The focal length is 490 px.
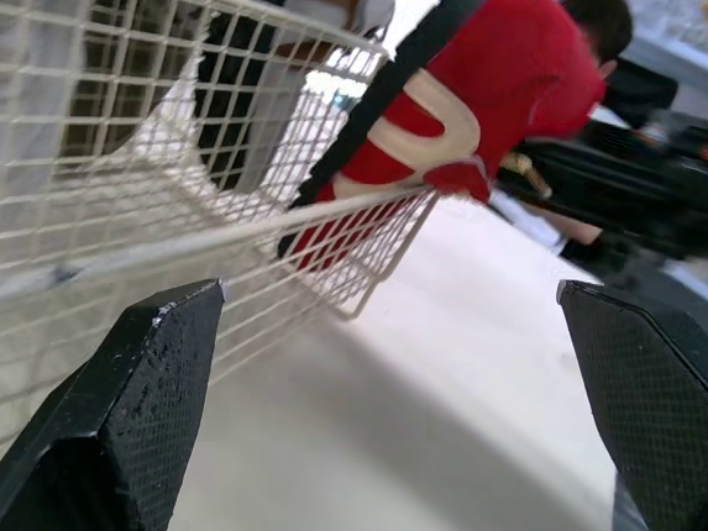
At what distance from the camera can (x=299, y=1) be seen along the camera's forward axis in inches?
7.51

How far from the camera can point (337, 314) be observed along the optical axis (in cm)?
31.6

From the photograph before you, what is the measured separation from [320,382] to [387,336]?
0.078m

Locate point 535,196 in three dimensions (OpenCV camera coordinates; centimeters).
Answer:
(7.2, -2.7, 19.4)

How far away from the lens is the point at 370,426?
0.246m

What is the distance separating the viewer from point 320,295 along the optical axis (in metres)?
0.305

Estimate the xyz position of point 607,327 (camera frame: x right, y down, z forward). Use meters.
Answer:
(0.044, 0.011, 0.083)

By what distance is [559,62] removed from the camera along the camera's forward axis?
154 millimetres

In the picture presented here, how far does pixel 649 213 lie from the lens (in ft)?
0.595

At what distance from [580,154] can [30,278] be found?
0.176 m

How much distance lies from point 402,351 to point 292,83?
179mm

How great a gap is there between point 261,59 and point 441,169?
0.086 metres

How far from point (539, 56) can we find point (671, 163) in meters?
0.066

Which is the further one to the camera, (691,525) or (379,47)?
(379,47)

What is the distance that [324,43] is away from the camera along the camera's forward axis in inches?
8.23

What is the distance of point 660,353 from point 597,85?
5.10 inches

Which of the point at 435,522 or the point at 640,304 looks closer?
the point at 640,304

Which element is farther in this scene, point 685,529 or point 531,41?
point 531,41

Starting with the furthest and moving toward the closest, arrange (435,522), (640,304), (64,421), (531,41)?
(435,522) > (531,41) > (640,304) > (64,421)

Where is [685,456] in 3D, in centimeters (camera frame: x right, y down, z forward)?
(4.4, 2.5, 6.4)

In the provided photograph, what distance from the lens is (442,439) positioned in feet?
0.868

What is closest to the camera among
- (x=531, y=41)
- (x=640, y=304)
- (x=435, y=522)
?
(x=640, y=304)

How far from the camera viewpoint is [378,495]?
0.699ft
